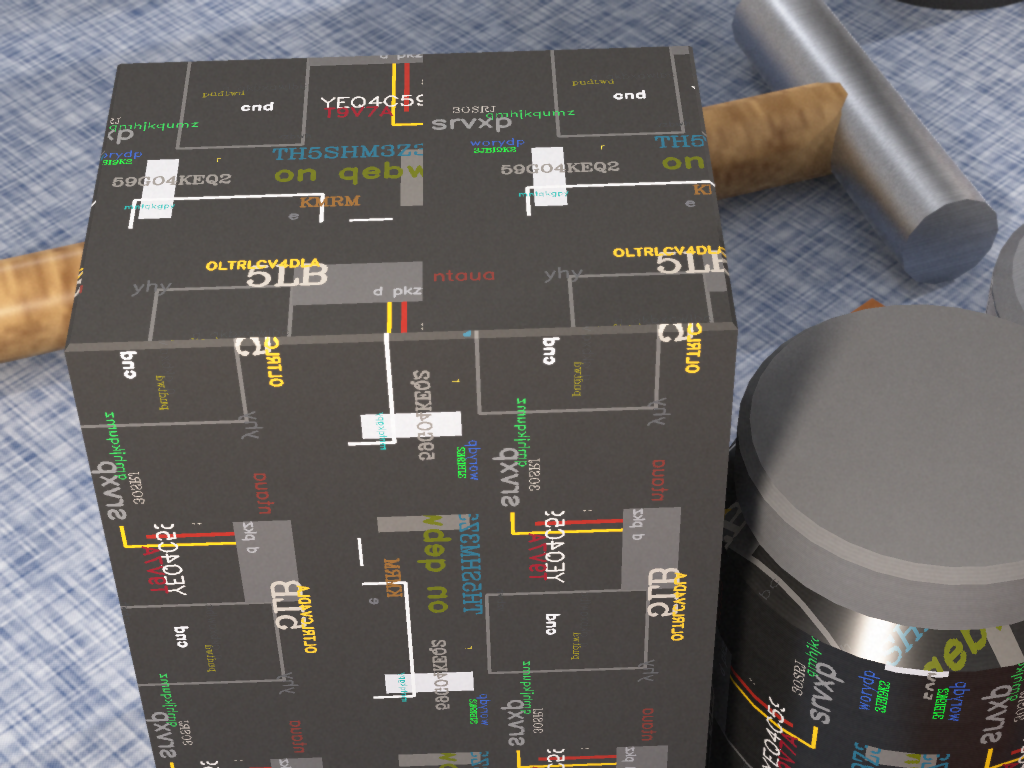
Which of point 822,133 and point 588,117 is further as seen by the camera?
point 822,133

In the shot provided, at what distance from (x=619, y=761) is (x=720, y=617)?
32mm

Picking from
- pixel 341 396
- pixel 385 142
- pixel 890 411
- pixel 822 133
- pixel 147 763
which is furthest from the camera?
pixel 822 133

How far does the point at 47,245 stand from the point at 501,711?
10.14 inches

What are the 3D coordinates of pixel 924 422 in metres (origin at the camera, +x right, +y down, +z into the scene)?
(0.070, 0.007, 0.355)

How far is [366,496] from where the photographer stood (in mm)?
316

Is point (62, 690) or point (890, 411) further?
point (62, 690)

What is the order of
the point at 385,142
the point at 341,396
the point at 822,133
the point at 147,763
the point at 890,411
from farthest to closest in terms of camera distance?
the point at 822,133, the point at 147,763, the point at 890,411, the point at 385,142, the point at 341,396

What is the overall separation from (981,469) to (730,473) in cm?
4.6

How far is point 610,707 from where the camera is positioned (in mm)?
352

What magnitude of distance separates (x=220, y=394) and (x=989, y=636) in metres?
0.13

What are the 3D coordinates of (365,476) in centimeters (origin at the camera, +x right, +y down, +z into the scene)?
(-2.2, 1.4, 31.3)

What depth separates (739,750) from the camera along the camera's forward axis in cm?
38.5

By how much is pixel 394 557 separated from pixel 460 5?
34.6 centimetres

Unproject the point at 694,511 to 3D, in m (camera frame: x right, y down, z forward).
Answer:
(0.028, 0.019, 0.320)

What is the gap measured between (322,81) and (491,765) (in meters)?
0.12

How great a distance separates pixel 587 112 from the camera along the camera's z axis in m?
0.33

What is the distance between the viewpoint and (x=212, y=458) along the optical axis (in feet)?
1.01

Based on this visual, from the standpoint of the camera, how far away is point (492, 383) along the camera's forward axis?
301 mm

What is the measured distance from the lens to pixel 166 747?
356 millimetres

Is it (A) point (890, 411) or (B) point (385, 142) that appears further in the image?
(A) point (890, 411)

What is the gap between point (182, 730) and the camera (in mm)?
353

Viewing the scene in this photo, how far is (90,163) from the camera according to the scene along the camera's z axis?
58.6 centimetres
